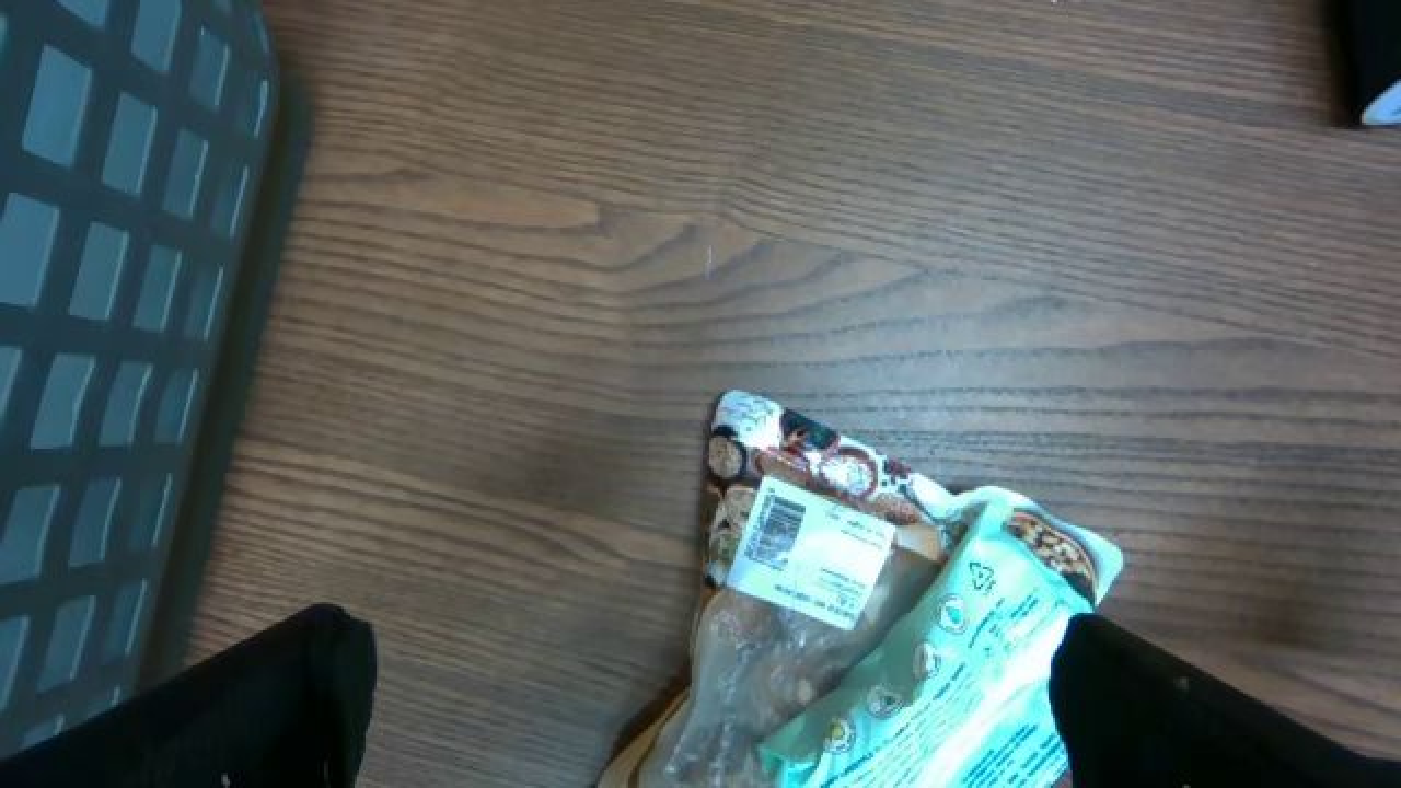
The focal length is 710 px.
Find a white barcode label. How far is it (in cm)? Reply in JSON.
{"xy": [815, 546], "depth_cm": 24.0}
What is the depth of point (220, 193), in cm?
22.8
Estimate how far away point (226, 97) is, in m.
0.222
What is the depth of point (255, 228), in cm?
28.4
